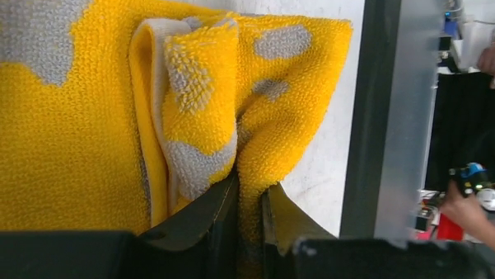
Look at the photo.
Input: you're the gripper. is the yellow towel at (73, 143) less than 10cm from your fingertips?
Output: Yep
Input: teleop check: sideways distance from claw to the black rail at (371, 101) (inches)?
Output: Roughly 4.8in to the right for the black rail at (371, 101).
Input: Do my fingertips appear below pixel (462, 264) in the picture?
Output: Nope.
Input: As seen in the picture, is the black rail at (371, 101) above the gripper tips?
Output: Yep.
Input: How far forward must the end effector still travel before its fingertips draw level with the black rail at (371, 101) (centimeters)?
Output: About 17.3cm along the axis.
